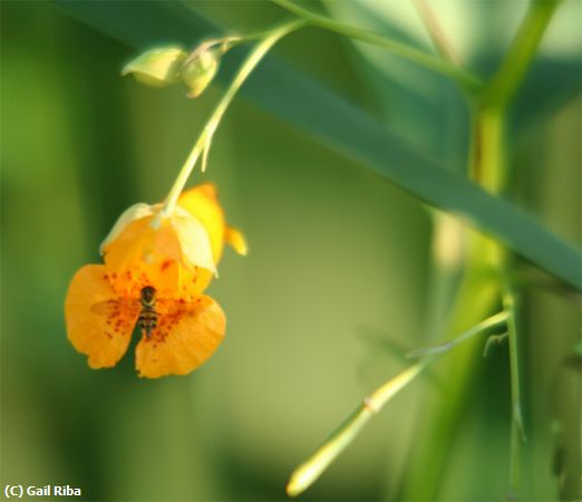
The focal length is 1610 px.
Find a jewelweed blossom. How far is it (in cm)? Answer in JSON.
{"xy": [154, 287], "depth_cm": 19.6}
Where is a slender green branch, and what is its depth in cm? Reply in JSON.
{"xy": [369, 412], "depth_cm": 17.2}
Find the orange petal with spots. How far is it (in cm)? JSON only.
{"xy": [98, 317], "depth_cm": 19.1}
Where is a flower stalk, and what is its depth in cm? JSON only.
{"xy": [222, 109], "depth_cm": 18.2}
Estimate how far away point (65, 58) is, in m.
0.270
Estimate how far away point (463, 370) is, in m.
0.218
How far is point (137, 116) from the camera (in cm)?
26.9
